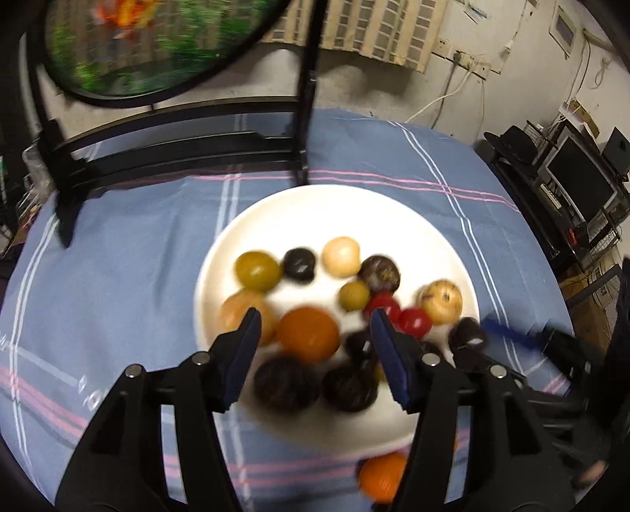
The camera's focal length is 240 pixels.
(1) how about the point at 388,251, is it farther than 20 inches from the camera
Solution: No.
(2) Which of the two, the black stand at 173,154 or the point at 471,130, is further from the camera?
Solution: The point at 471,130.
(3) Locate a white plate with one point.
Solution: 299,205
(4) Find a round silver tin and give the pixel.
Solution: Round silver tin not found.
